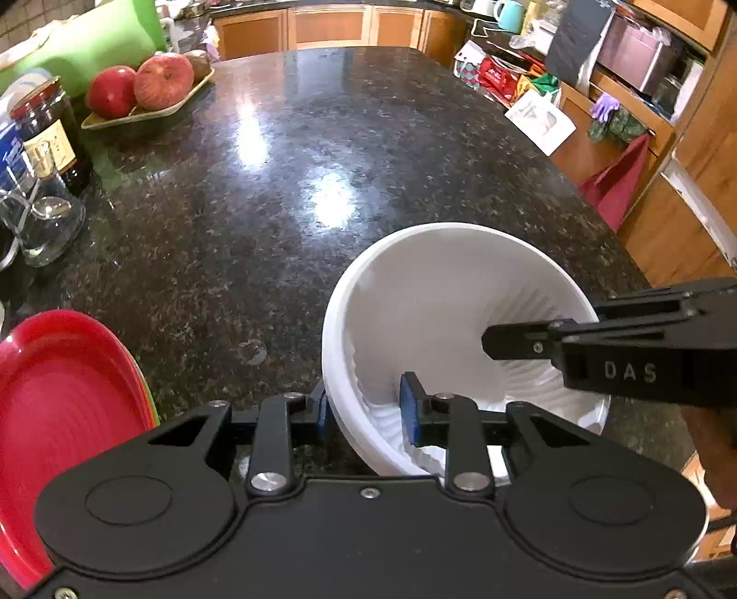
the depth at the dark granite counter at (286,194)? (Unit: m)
0.263 m from the camera.
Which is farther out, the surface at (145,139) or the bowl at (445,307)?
Probably the surface at (145,139).
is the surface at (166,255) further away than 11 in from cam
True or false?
false
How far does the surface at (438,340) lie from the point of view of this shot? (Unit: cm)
17.4 cm.
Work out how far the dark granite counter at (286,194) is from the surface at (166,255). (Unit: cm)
Best guess: 10.7 cm.
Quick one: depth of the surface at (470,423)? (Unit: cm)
The depth is 8.4 cm.
